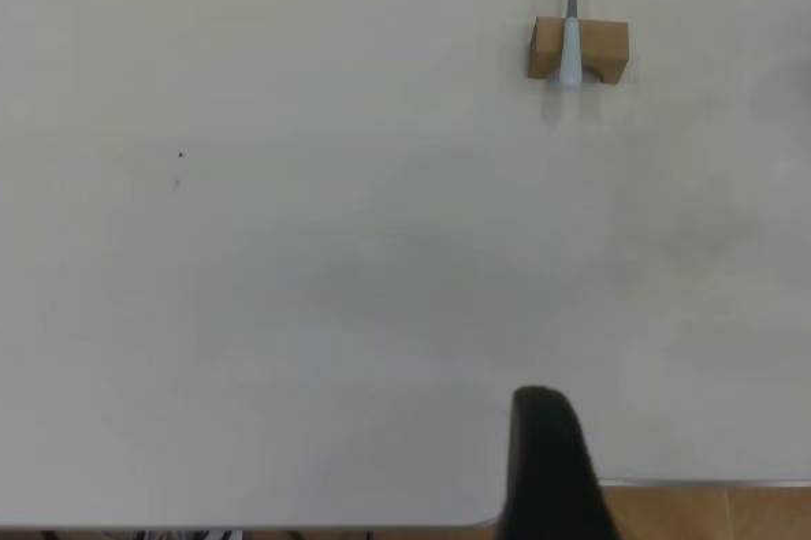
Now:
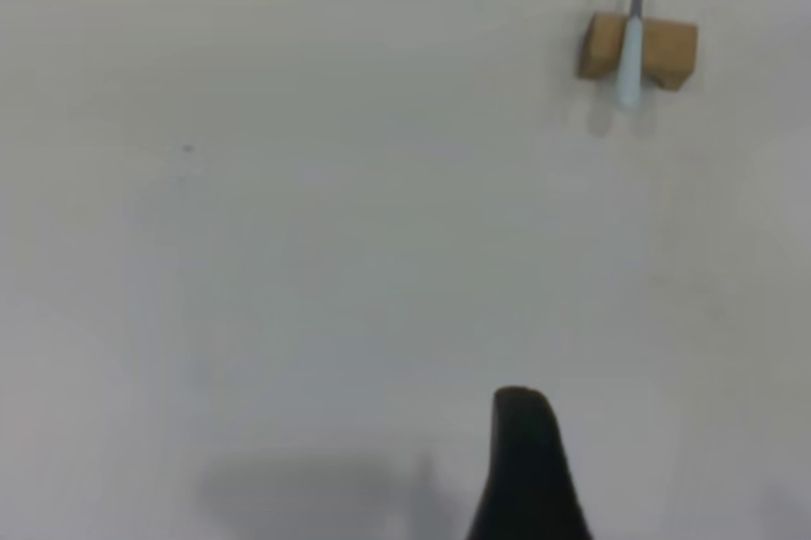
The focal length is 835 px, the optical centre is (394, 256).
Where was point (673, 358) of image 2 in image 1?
[639, 307]
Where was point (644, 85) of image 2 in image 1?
[586, 74]
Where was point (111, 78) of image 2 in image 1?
[107, 102]
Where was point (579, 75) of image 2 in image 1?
[529, 75]
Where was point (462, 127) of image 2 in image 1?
[428, 124]
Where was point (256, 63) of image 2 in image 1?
[238, 82]
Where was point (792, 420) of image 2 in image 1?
[756, 354]
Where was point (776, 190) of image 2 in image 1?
[714, 158]
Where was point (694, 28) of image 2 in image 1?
[624, 23]
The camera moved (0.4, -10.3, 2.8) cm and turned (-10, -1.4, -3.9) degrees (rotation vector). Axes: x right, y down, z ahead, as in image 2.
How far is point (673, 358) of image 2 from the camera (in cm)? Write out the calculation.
Same point in image 1: (639, 307)
Lens distortion: small
Without the rotation = (639, 307) rotated by (10, 1.4, 3.9) degrees = (663, 178)
Parallax in y = 178 - 358 = -180 px
Pixels from centre = 178 - 256 = -78 px
Depth = (focal length * move down - pixels from centre * move ahead) / parallax = (835 * (-10.3) - (-78) * 2.8) / (-180) = (-8600.5 - (-218.4)) / (-180) = -8382.1 / (-180) = 46.6 cm
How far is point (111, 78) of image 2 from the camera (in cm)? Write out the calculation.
Same point in image 1: (107, 102)
Lens distortion: small
Without the rotation = (107, 102) rotated by (10, 1.4, 3.9) degrees = (132, -73)
Parallax in y = -73 - 78 = -151 px
Pixels from centre = -73 - 256 = -329 px
Depth = (focal length * move down - pixels from centre * move ahead) / parallax = (835 * (-10.3) - (-329) * 2.8) / (-151) = (-8600.5 - (-921.2)) / (-151) = -7679.3 / (-151) = 50.9 cm
